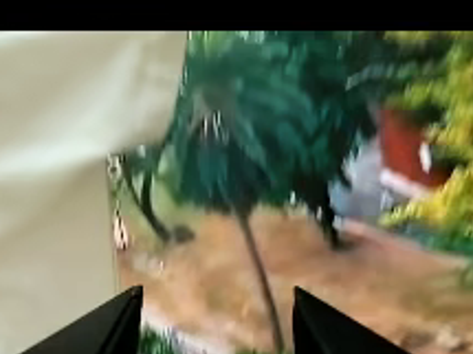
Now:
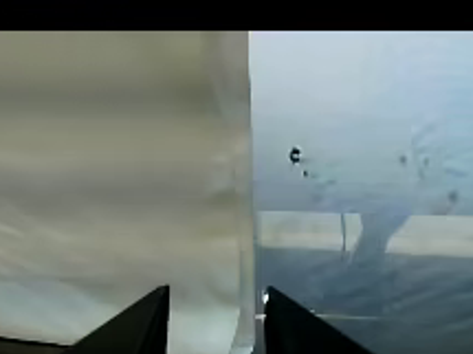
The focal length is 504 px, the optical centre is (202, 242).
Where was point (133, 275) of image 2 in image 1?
out of view
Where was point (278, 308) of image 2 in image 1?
on the gripper
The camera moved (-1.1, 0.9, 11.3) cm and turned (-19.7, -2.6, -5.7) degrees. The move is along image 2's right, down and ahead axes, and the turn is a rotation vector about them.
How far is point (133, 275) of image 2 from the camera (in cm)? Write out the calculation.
Match in image 1: out of view, so can't triangulate
Depth: about 29.3 cm
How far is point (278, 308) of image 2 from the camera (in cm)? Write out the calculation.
Match in image 1: it moves with the camera, so can't triangulate
Depth: about 14.5 cm
